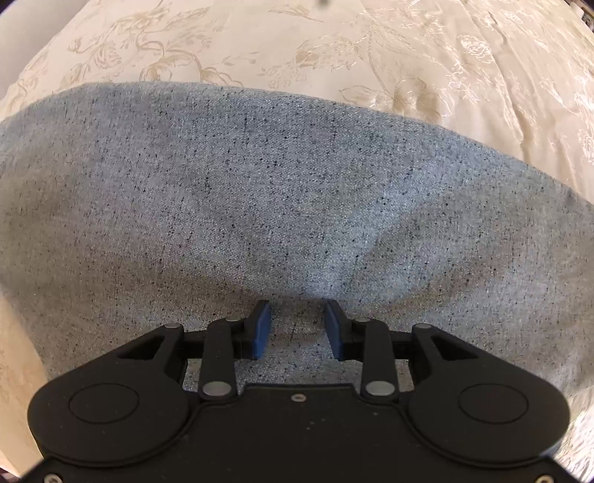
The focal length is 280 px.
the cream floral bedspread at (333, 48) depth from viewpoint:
20 centimetres
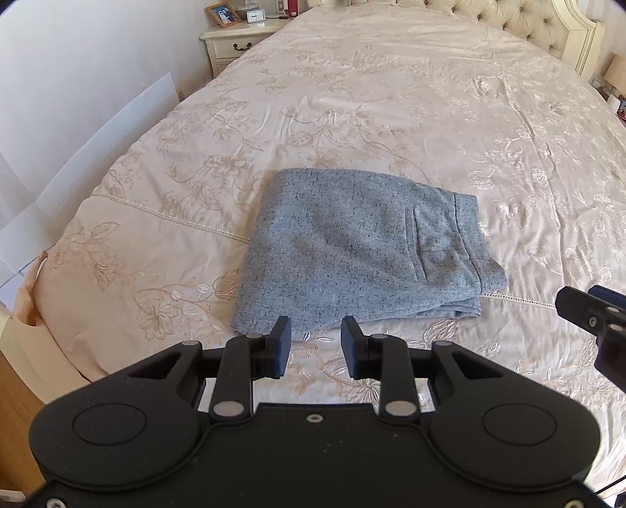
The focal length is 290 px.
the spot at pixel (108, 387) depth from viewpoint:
6 centimetres
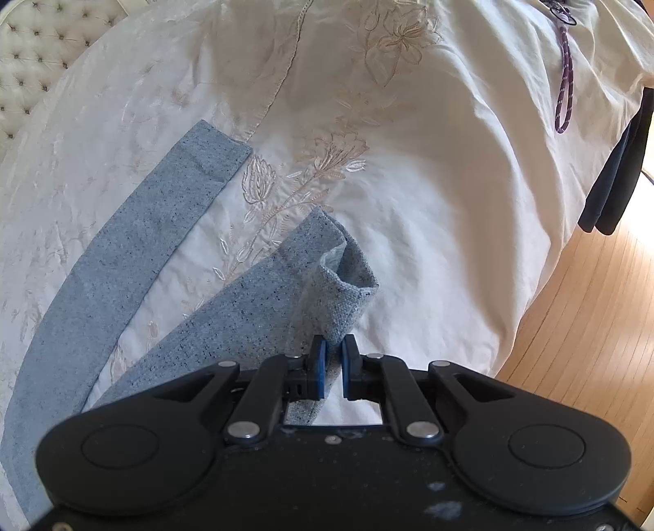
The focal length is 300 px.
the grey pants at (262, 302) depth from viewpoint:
24 centimetres
